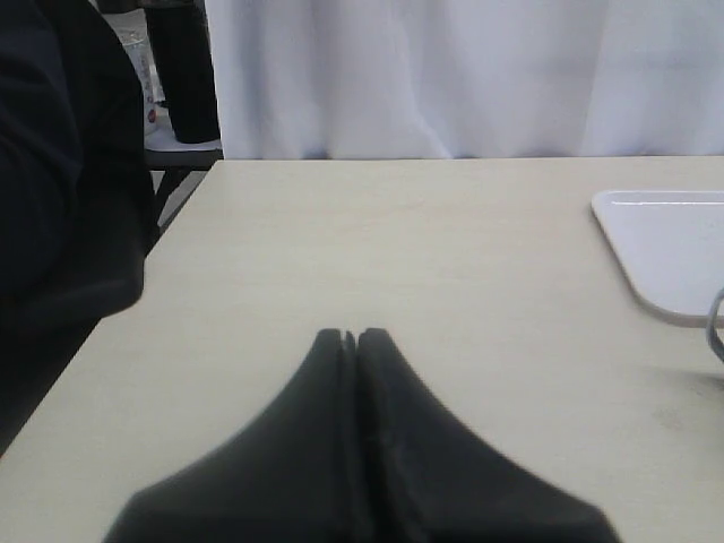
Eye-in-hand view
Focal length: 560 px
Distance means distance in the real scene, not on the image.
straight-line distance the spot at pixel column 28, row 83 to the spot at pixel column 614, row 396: 0.429 m
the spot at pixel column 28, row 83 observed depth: 0.373 m
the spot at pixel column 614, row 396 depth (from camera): 0.350 m
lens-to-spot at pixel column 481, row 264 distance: 0.479 m
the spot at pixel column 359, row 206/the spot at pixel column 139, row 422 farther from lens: the spot at pixel column 359, row 206
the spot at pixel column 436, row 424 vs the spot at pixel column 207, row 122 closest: the spot at pixel column 436, row 424
